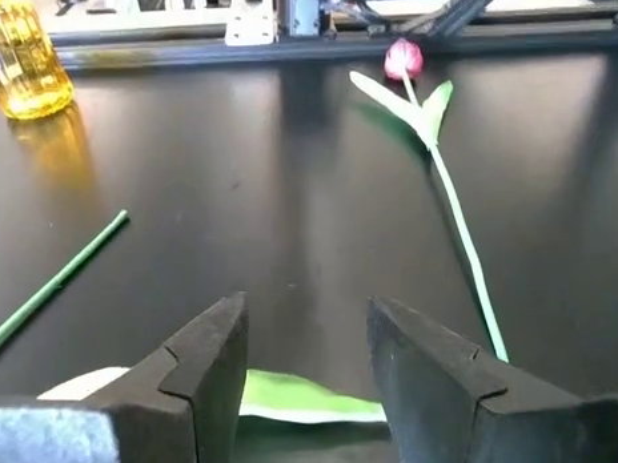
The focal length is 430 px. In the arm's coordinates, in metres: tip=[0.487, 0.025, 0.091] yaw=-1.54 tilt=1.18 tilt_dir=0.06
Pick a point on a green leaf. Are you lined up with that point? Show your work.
Green leaf: at (297, 395)
Going straight down, the gripper lands at: (314, 461)
Gap right in the image: about -0.005 m
Gap up in the image: about 0.017 m
Image right, in the arm's axes = (cos(yaw), sin(yaw)) = (cos(-1.54), sin(-1.54)) = (0.031, -1.000)
Image up, in the arm's axes = (-sin(yaw), cos(yaw)) = (1.000, 0.031)
Move = gap right * image right + gap up * image up = -0.005 * (0.031, -1.000) + 0.017 * (1.000, 0.031) = (0.017, 0.006) m
Target = tip + move = (0.487, 0.025) + (0.017, 0.006) = (0.504, 0.031) m
Length of the move = sqrt(0.017^2 + 0.006^2) = 0.018 m
Lined up (within 0.02 m)? 0.018 < 0.02, so yes
